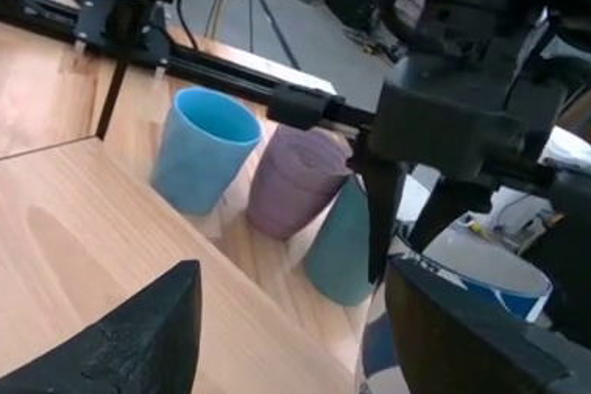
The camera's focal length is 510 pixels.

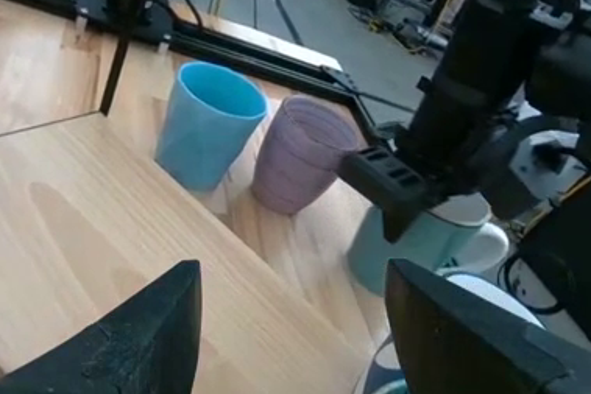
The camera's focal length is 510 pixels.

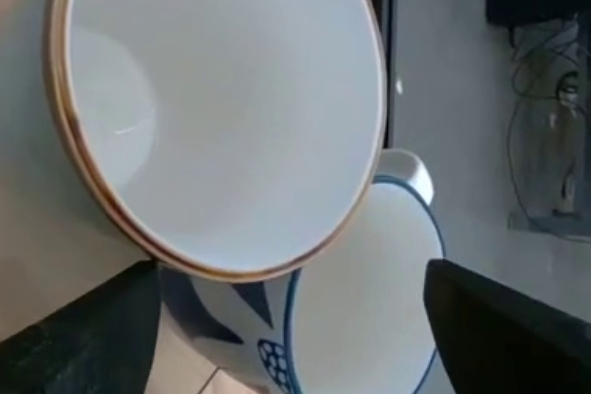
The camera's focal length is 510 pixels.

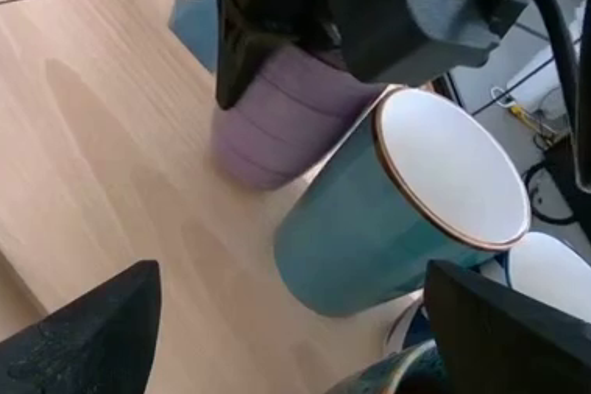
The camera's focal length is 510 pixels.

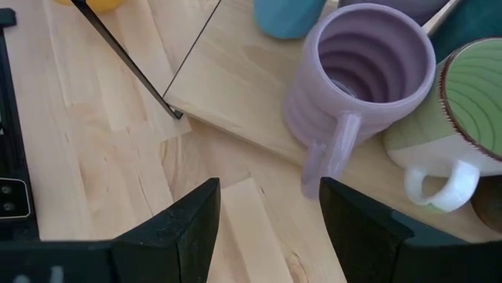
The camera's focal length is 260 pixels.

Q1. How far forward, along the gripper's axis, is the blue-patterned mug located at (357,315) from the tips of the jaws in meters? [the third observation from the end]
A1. 0.053 metres

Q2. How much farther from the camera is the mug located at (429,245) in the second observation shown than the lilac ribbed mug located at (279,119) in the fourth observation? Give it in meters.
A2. 0.174 metres

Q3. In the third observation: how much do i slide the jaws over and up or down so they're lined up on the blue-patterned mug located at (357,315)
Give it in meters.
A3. Right by 0.025 metres; down by 0.045 metres

